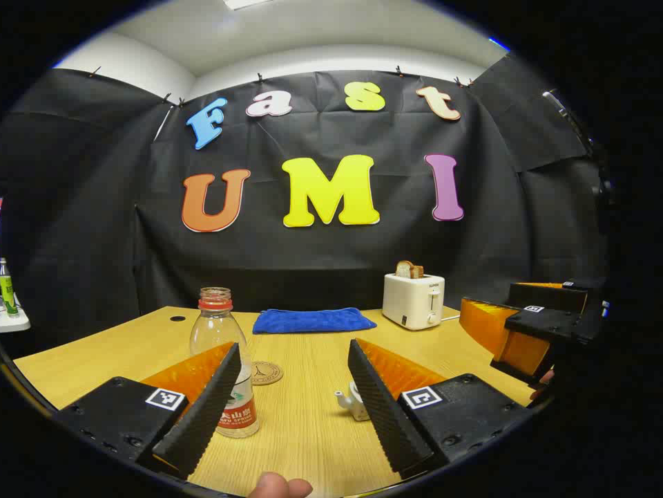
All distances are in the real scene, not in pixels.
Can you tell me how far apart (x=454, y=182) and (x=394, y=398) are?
88.7 cm

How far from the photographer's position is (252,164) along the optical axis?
2.443 ft

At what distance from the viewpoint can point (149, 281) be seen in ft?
2.13

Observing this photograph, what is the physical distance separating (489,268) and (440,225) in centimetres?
27.3

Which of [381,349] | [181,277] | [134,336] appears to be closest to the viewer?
[381,349]

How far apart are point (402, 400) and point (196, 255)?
79.1 centimetres

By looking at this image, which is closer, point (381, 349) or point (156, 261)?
point (381, 349)

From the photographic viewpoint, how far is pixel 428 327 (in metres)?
0.50

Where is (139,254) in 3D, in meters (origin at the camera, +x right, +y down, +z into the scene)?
(-0.762, 0.022, 0.636)

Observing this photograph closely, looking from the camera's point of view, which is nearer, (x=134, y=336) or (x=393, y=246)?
(x=134, y=336)

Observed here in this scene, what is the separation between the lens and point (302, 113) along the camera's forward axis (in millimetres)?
781

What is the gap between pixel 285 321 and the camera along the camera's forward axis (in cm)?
57.1

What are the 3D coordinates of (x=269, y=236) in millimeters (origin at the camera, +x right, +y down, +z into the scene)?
(-201, -46, 701)

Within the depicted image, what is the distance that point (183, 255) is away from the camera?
26.38 inches

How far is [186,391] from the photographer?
6.5 cm

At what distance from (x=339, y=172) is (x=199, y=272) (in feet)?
2.10

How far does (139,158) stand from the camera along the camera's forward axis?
25.13 inches

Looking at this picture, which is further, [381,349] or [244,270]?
[244,270]

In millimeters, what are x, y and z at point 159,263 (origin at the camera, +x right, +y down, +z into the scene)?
(-671, 60, 673)

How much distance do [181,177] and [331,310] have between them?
0.83m

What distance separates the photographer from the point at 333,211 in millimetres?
723

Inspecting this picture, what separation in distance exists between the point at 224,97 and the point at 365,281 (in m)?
1.21

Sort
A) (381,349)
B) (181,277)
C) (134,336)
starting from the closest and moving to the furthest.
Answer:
(381,349), (134,336), (181,277)
